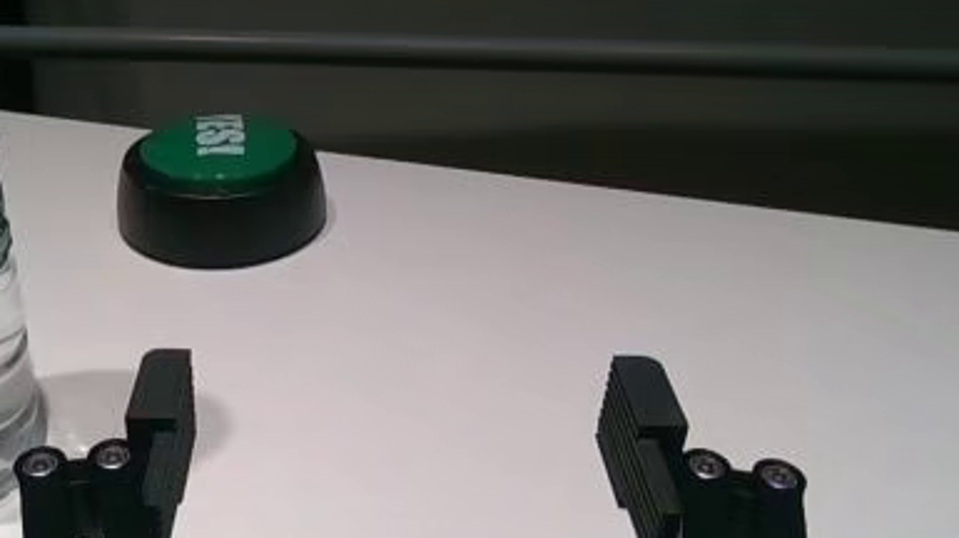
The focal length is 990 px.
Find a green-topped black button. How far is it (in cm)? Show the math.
Position in the image: (220, 193)
Edges: (120, 191), (322, 191)
Size in the image = 322 - 120 = 202 px
True size ≈ 8.0 cm
Distance from the camera = focal length × true size / size in the image = 990 × 8.0 / 202 = 39.2 cm
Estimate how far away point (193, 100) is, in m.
0.990
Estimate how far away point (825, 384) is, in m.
0.321
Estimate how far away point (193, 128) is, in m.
0.402
